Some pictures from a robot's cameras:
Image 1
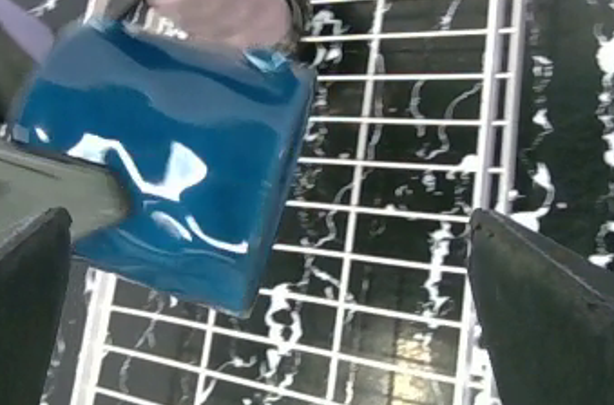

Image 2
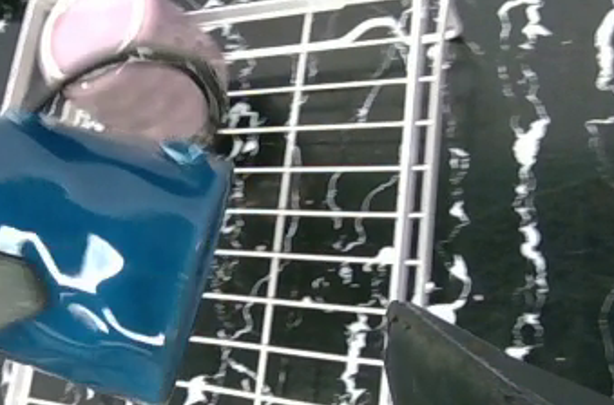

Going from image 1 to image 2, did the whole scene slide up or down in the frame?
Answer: down
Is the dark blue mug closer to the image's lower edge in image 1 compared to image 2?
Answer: no
